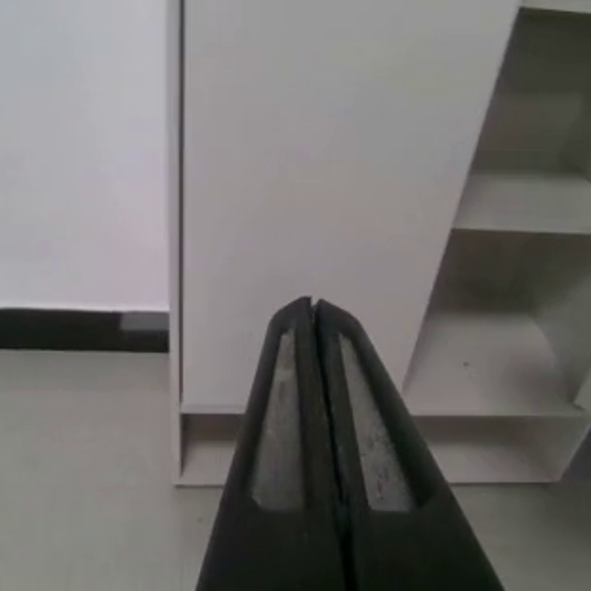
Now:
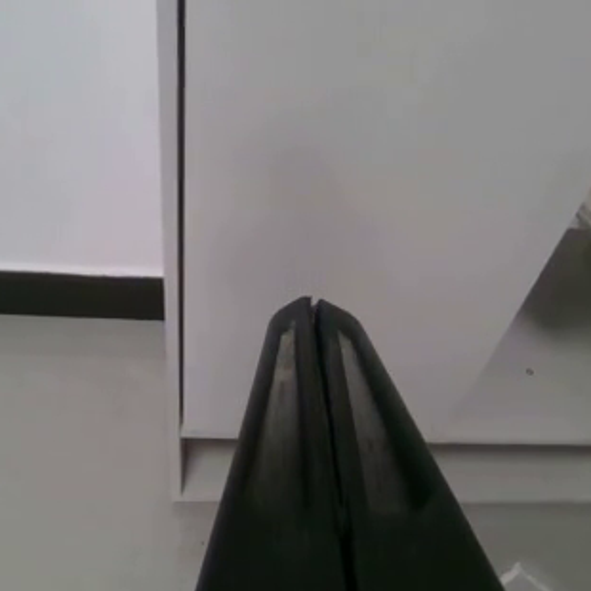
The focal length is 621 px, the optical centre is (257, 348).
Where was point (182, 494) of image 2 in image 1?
[182, 476]
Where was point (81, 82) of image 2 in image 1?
[101, 152]
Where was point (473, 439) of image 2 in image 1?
[420, 410]
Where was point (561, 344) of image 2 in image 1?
[488, 342]
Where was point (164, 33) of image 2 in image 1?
[177, 88]
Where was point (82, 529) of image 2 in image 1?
[101, 508]
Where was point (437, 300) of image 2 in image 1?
[372, 278]
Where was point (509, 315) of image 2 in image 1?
[428, 290]
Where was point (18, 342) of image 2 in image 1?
[41, 368]
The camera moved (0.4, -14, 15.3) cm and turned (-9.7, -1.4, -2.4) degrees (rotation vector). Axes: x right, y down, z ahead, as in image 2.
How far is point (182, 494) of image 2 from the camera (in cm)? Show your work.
Same point in image 1: (182, 476)
Lens distortion: small
Corrected for the turn = (182, 476) rotated by (9.7, 1.4, 2.4) degrees = (196, 366)
Shift in y = 366 - 494 = -128 px
Pixels from centre = 366 - 348 = 18 px
Depth = (focal length * move down - pixels from centre * move ahead) / shift = (621 * (-14) - 18 * 15.3) / (-128) = (-8694 - 275.4) / (-128) = -8969.4 / (-128) = 70.1 cm
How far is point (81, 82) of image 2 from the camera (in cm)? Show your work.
Same point in image 1: (101, 152)
Lens distortion: small
Corrected for the turn = (101, 152) rotated by (9.7, 1.4, 2.4) degrees = (117, 24)
Shift in y = 24 - 82 = -58 px
Pixels from centre = 24 - 348 = -324 px
Depth = (focal length * move down - pixels from centre * move ahead) / shift = (621 * (-14) - (-324) * 15.3) / (-58) = (-8694 - (-4957.2)) / (-58) = -3736.8 / (-58) = 64.4 cm
